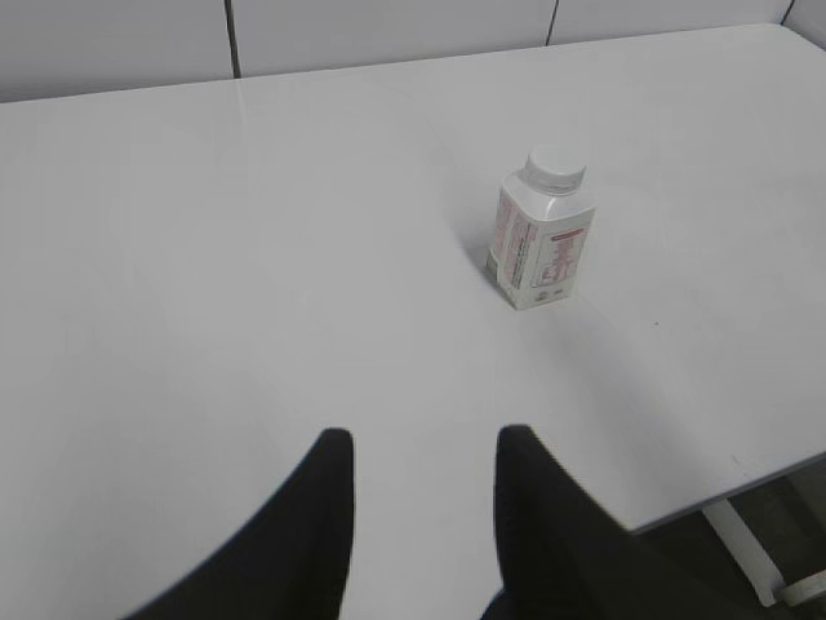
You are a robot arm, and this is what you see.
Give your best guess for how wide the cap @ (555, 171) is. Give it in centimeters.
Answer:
3.5
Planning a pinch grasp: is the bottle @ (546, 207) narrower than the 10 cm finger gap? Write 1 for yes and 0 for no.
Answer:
1
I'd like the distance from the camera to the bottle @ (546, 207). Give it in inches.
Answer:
15.5
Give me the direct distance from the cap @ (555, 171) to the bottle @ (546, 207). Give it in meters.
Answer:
0.023
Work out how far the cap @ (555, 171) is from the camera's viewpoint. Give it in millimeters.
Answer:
384
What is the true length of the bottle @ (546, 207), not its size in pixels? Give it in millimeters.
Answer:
115
